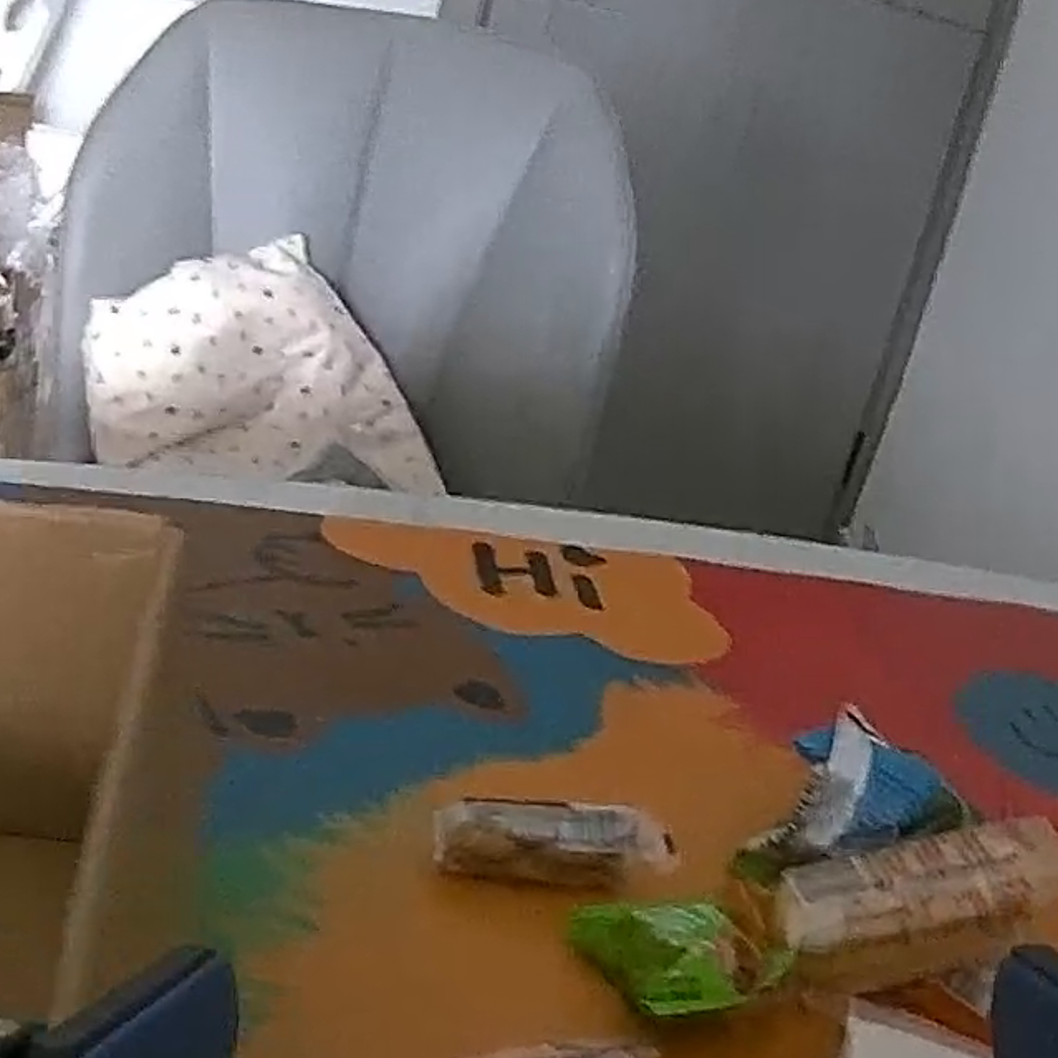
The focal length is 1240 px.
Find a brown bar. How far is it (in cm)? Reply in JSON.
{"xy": [550, 838], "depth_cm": 33.3}
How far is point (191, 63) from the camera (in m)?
0.883
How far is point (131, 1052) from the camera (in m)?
0.111
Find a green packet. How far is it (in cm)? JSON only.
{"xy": [666, 954], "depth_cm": 29.5}
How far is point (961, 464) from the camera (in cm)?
181.0
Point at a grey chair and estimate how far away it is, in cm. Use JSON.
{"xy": [368, 239], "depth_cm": 98.7}
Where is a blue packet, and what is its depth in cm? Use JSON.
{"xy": [873, 785], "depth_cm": 34.9}
